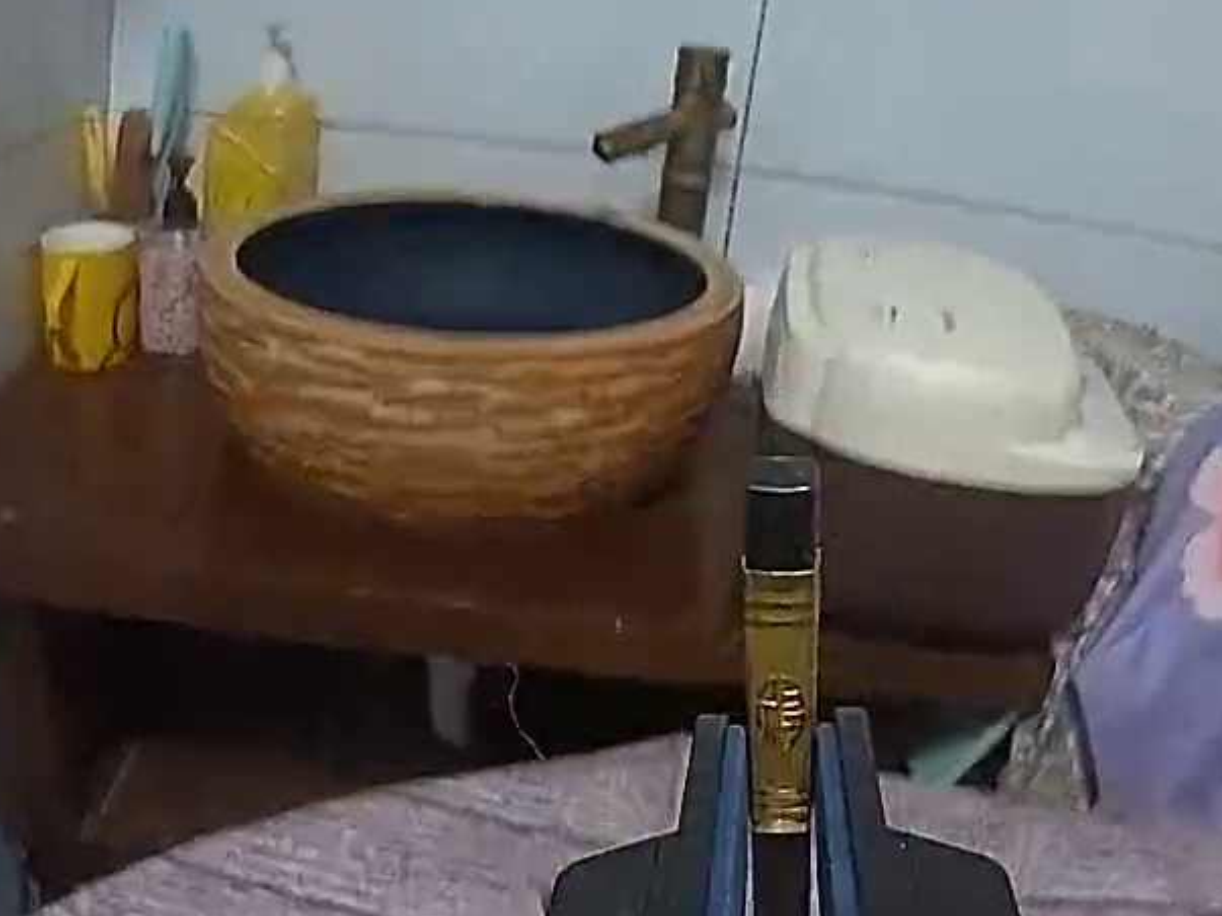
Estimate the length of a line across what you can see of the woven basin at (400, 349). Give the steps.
Physical span ≈ 33.5 cm
Edge pixels: (205, 357), (732, 357)
Span in the image = 732 - 205 = 527 px
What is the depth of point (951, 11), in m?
1.046
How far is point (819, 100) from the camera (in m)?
1.068
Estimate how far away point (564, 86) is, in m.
1.037
